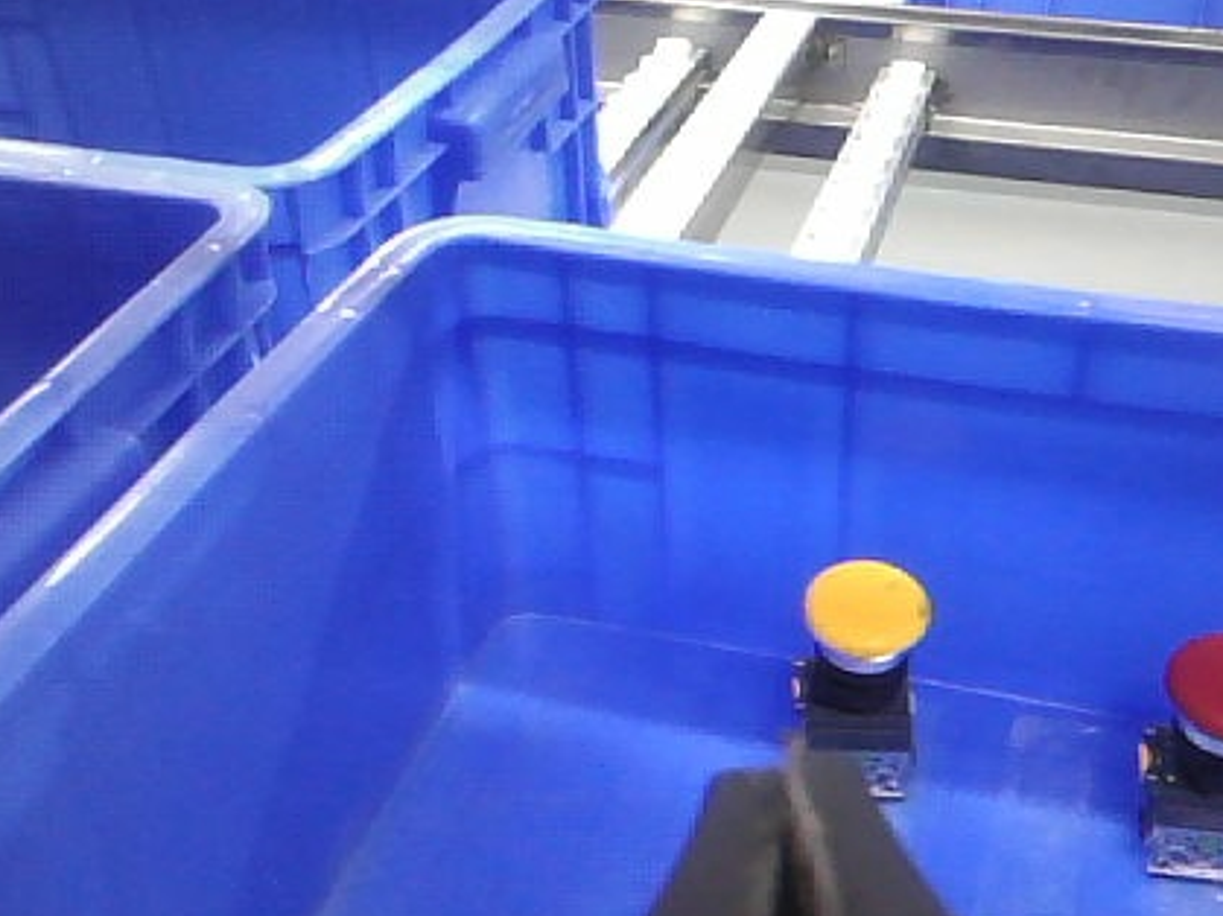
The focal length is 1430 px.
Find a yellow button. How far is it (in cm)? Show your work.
Pixel: (868, 611)
Edge pixels: (807, 611), (929, 611)
Size in the image = 929 - 807 = 122 px
True size: about 3.6 cm
Depth = focal length * true size / size in the image = 1430 * 3.6 / 122 = 42.2 cm
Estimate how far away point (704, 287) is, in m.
0.418
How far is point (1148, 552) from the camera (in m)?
0.436
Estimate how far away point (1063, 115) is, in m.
0.973
